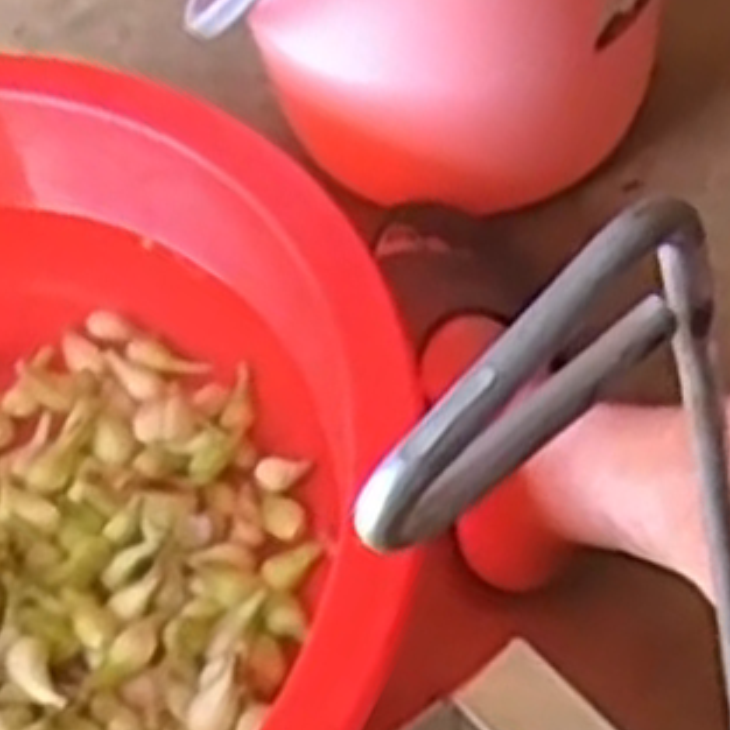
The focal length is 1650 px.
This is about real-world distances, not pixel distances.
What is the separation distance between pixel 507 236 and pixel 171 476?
0.255 m

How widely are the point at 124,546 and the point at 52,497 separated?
0.170 feet

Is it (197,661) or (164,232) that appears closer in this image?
(197,661)

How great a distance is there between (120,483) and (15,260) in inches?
6.51

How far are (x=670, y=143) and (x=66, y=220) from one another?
38.3 centimetres

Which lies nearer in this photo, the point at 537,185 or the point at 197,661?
the point at 197,661

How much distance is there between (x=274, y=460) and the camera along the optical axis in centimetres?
90.1

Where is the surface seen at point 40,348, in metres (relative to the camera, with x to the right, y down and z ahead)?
(-0.182, -0.010, 0.945)

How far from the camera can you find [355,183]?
40.87 inches

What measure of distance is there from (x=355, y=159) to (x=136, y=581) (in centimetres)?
30.5

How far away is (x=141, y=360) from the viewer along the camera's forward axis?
0.960 meters

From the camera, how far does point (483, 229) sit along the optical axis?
98.5cm

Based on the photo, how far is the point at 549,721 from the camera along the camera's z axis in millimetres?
716

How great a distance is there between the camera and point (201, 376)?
95.5 centimetres

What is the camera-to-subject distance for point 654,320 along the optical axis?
293 millimetres

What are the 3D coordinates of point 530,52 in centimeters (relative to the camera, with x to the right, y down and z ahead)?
(9.0, -16.9, 88.4)

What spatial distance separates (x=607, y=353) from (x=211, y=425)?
0.638 metres

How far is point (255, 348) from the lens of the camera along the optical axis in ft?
3.090

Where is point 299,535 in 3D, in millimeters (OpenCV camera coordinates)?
(-34, 89, 871)

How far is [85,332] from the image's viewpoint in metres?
0.966
